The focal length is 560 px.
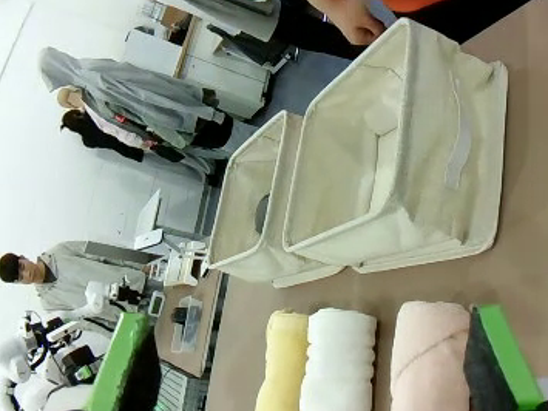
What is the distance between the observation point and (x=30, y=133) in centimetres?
539.1

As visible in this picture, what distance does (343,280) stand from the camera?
79.9 cm

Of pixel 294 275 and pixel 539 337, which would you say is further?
pixel 294 275

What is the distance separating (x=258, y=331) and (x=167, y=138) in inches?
75.92

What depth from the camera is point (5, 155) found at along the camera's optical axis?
17.079 ft

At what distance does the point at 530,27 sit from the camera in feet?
1.798

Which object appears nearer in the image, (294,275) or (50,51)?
(294,275)

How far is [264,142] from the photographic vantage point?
38.10 inches

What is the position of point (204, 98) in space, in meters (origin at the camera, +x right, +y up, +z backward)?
(-0.348, 0.526, -2.728)

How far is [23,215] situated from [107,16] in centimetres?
241.5

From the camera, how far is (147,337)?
0.132 meters

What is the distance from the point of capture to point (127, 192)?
5.538 meters

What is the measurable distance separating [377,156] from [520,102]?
0.272m

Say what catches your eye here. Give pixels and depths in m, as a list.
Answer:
- pale pink towel [428, 405]: 0.471 m
- white towel [337, 388]: 0.620 m

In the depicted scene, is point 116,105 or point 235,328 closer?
point 235,328

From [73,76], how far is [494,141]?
2.708m

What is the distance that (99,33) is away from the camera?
5998mm

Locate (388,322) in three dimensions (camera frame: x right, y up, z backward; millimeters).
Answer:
(137, -143, -664)
